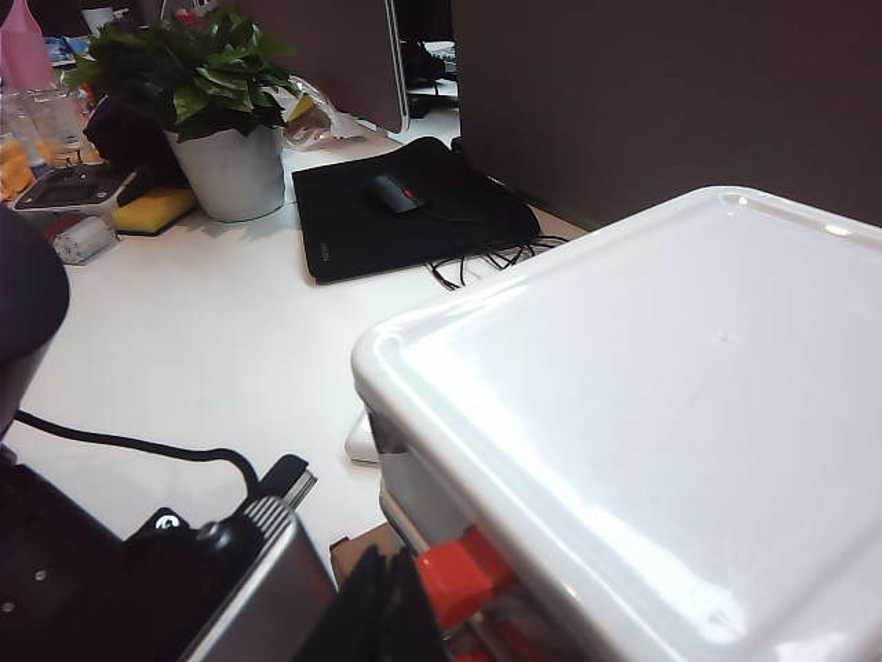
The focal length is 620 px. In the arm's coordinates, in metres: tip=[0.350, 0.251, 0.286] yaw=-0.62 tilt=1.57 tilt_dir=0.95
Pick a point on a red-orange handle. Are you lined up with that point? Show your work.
Red-orange handle: at (462, 579)
Spot straight below the gripper: (399, 637)
Gap right in the image ≈ 0.010 m
Gap up in the image ≈ 0.026 m
Image right, in the arm's axes = (cos(yaw), sin(yaw)) = (cos(-0.62), sin(-0.62)) = (0.814, -0.581)
Image up, in the arm's axes = (-sin(yaw), cos(yaw)) = (0.581, 0.814)
Move = gap right · image right + gap up · image up = 0.010 · (0.814, -0.581) + 0.026 · (0.581, 0.814) = (0.023, 0.015) m
Target = tip + move = (0.350, 0.251) + (0.023, 0.015) = (0.373, 0.266) m
Distance to move = √(0.023² + 0.015²) = 0.027 m
Lined up (within 0.02 m)? 0.027 ≥ 0.02, so no
